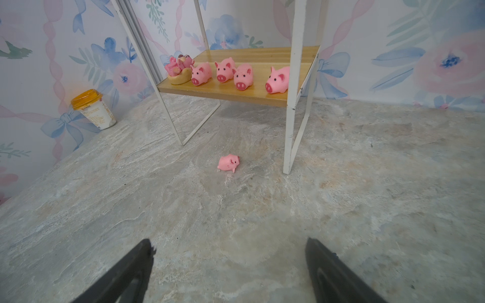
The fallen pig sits 0.365 m from the camera.
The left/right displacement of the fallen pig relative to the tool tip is 0.009 m to the left.
